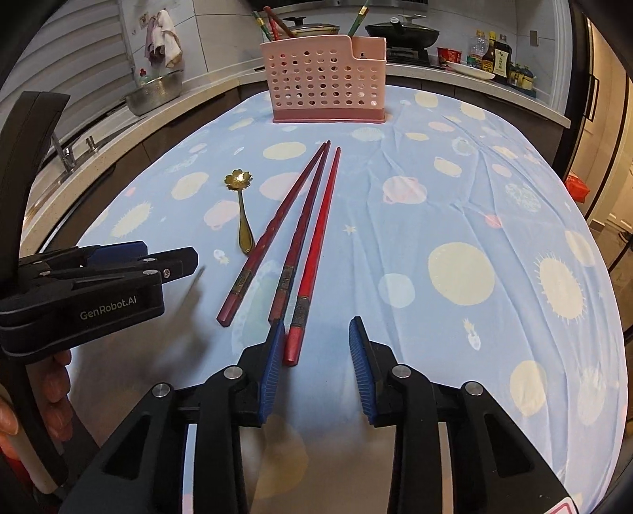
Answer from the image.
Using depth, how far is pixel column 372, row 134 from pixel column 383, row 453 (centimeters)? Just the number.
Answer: 33.5
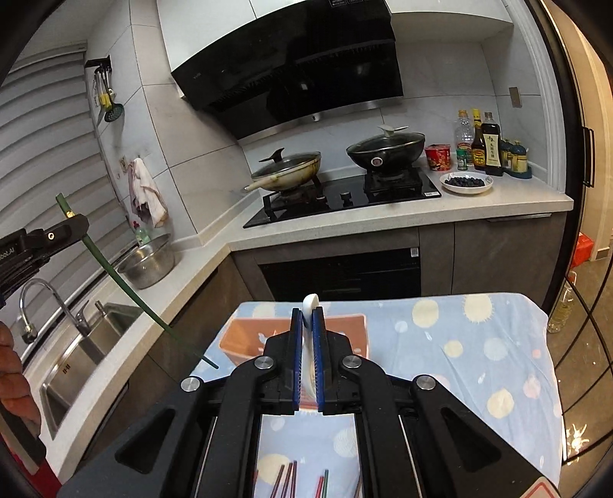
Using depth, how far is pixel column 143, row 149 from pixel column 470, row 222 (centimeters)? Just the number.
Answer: 123.6
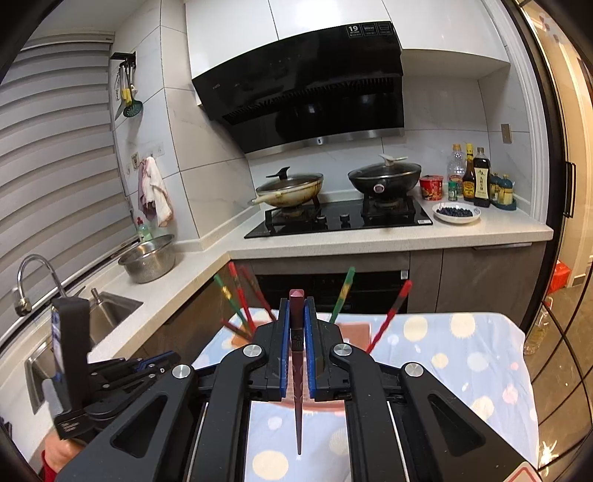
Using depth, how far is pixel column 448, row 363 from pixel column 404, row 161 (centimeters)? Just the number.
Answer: 105.5
